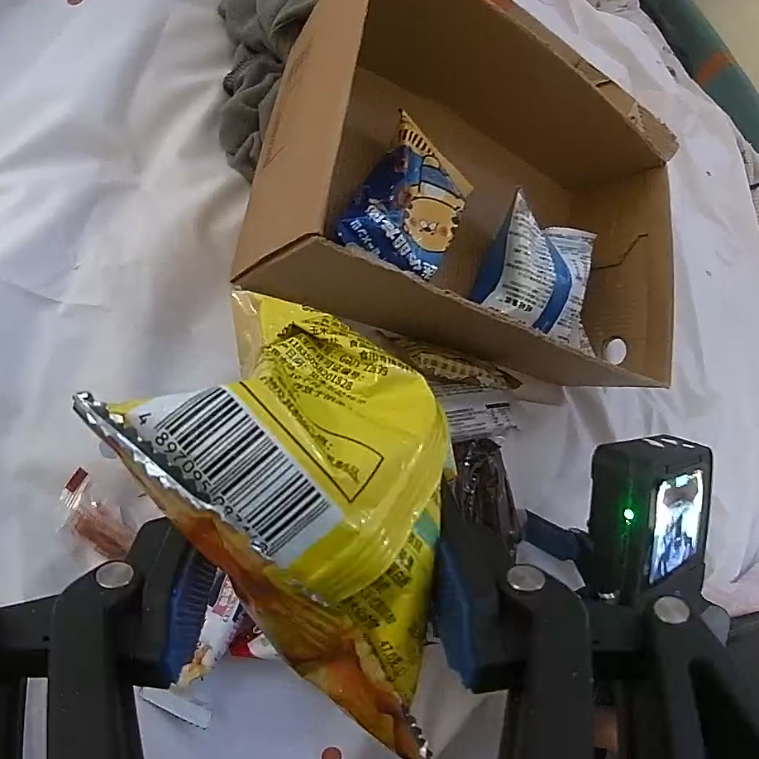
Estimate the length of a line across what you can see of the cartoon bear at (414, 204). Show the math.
Actual size ≈ 6.1 cm
Edge pixels: (367, 175), (456, 231)
Size in pixels = √((456 − 367)² + (231 − 175)²) = 105 px
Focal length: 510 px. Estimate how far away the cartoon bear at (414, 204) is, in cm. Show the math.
Depth = focal length × actual size ÷ size in pixels = 510 × 6.1 ÷ 105 = 29.6 cm
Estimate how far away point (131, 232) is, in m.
0.235
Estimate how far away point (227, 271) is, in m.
0.253
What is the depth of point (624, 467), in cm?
15.1
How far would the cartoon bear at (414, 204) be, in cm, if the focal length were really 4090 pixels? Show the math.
Depth = focal length × actual size ÷ size in pixels = 4090 × 6.1 ÷ 105 = 237.6 cm
